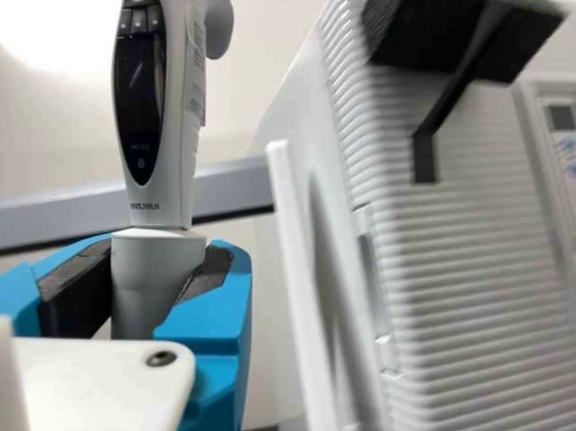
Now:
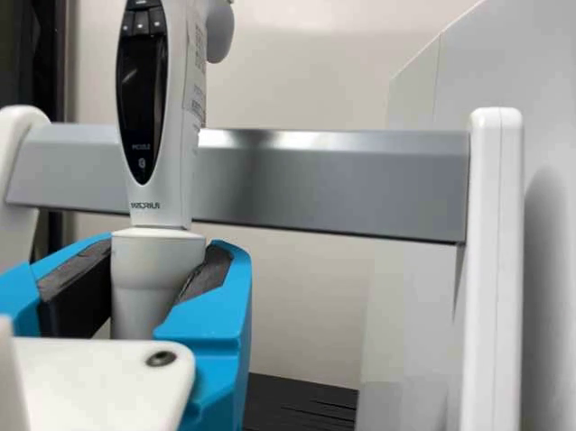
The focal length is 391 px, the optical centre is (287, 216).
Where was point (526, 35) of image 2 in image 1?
[291, 108]
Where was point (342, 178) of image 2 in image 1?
[210, 186]
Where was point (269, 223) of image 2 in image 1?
hidden
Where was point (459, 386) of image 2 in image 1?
[285, 268]
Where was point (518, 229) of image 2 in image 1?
[296, 189]
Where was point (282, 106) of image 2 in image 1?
hidden
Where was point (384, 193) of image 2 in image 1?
[233, 189]
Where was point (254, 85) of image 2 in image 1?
hidden
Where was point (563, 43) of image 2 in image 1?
[302, 108]
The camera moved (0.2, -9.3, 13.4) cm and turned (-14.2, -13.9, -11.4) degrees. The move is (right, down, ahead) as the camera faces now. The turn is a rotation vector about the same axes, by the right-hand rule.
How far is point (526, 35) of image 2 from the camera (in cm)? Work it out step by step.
Match in image 1: (291, 108)
Lens distortion: small
With the camera's turn undone = (291, 108) rotated by (14.2, 13.9, 11.4) degrees = (430, 0)
Shift in x = 430 - 526 = -96 px
Pixels from centre = 430 - 287 = 143 px
Depth = (focal length * move right - pixels from centre * move ahead) / shift = (391 * 0.2 - 143 * 13.4) / (-96) = (78.2 - 1916.2) / (-96) = -1838 / (-96) = 19.1 cm
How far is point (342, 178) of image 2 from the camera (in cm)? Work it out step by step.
Match in image 1: (210, 186)
Lens distortion: small
With the camera's turn undone = (210, 186) rotated by (14.2, 13.9, 11.4) degrees = (322, 80)
Shift in y = 80 - 178 = -98 px
Pixels from centre = 80 - 216 = -136 px
Depth = (focal length * move down - pixels from centre * move ahead) / shift = (391 * (-9.3) - (-136) * 13.4) / (-98) = (-3636.3 - (-1822.4)) / (-98) = -1813.9 / (-98) = 18.5 cm
